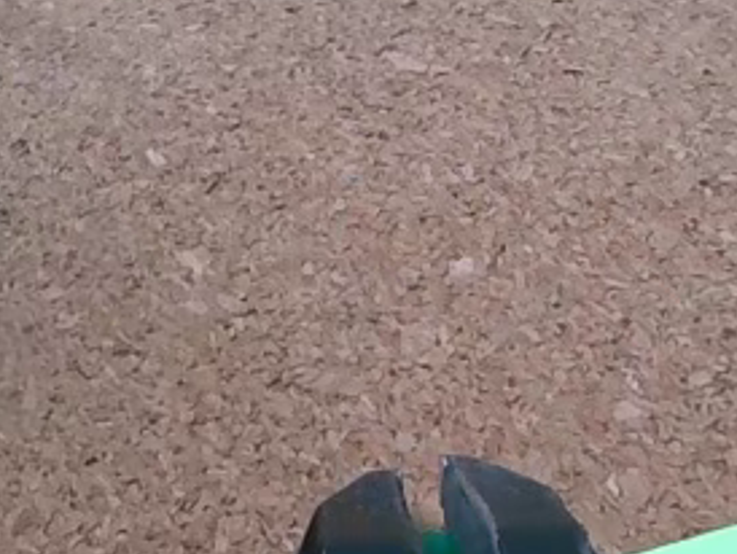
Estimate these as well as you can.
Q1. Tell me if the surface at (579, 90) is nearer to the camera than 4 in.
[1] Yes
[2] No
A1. [2] No

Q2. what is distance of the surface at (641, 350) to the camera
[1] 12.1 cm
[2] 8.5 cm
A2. [1] 12.1 cm

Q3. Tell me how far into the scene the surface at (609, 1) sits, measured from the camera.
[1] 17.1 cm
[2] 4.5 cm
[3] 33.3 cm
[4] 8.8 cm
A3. [1] 17.1 cm

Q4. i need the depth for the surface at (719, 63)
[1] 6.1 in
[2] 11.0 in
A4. [1] 6.1 in

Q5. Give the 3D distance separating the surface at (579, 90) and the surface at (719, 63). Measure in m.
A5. 0.020 m

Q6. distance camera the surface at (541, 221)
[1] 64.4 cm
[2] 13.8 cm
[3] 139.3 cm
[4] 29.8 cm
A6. [2] 13.8 cm

